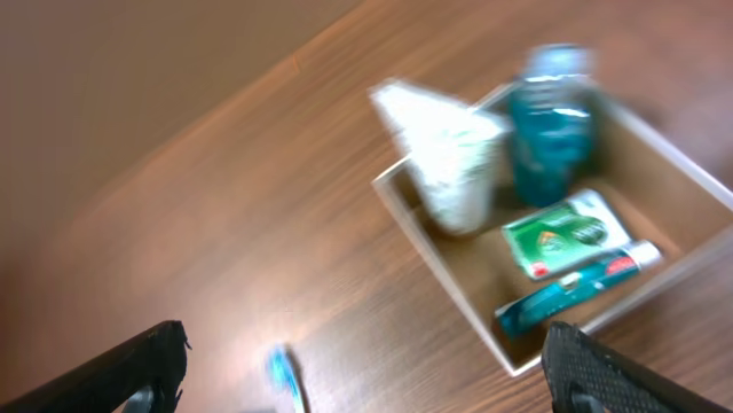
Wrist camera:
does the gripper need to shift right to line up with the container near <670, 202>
yes
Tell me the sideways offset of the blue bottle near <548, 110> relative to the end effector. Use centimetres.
12.3 centimetres right
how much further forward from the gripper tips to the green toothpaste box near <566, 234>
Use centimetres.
around 21.3 centimetres
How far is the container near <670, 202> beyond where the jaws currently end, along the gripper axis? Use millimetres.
around 196 millimetres
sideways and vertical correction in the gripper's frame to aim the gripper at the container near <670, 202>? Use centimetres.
24.3 centimetres right; 5.4 centimetres down
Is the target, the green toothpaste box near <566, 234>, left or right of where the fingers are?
right
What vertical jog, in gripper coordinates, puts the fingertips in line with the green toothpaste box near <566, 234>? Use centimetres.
9.3 centimetres down
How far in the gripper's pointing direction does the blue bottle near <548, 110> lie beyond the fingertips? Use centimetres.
around 18.4 centimetres
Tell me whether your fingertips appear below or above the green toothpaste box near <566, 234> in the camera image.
below
